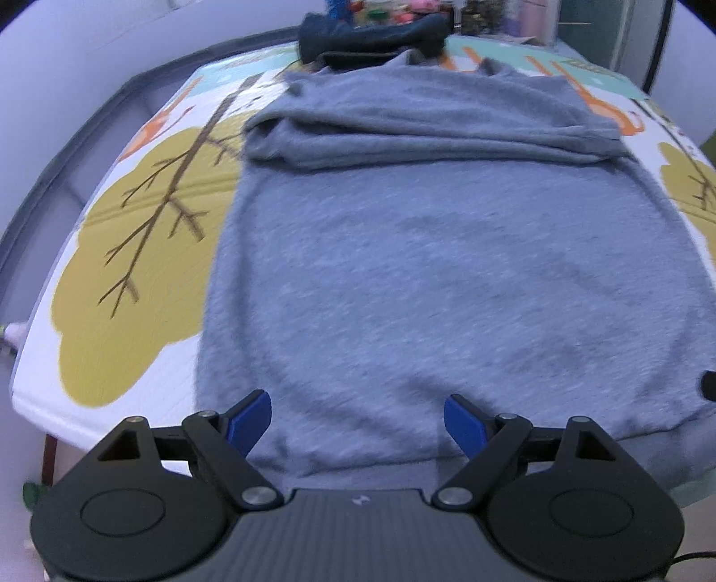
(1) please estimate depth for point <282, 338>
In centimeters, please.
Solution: approx. 22.9 centimeters
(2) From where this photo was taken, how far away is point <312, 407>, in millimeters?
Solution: approx. 198 millimeters
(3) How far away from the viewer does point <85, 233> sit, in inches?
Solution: approx. 14.1 inches
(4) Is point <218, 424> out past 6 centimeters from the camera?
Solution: yes
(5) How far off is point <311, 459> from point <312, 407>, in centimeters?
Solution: approx. 3.2 centimeters
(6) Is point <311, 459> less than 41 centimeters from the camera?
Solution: yes
